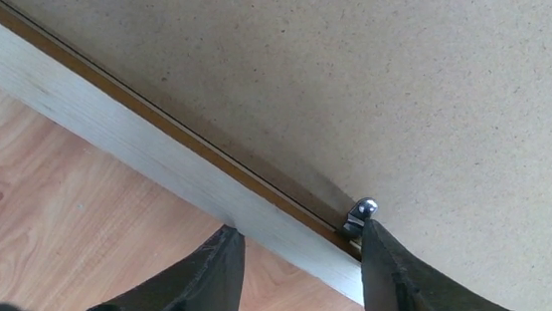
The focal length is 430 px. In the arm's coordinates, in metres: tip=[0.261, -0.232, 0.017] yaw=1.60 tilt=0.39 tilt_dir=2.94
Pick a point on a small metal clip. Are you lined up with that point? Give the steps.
Small metal clip: at (360, 213)
Going straight down, the gripper lands at: (302, 227)
Gap right in the image ≈ 0.021 m
Gap up in the image ≈ 0.002 m
Image right, in the arm's axes = (cos(yaw), sin(yaw)) = (cos(1.60), sin(1.60)) = (-0.029, 1.000)
Image up, in the arm's axes = (-sin(yaw), cos(yaw)) = (-1.000, -0.029)
Move = gap right · image right + gap up · image up = 0.021 · (-0.029, 1.000) + 0.002 · (-1.000, -0.029) = (-0.003, 0.021) m
New position = tip + move = (0.261, -0.232) + (-0.003, 0.021) = (0.258, -0.211) m
Distance to move = √((-0.003)² + 0.021²) = 0.021 m
Lined up (within 0.02 m)? 0.021 ≥ 0.02, so no
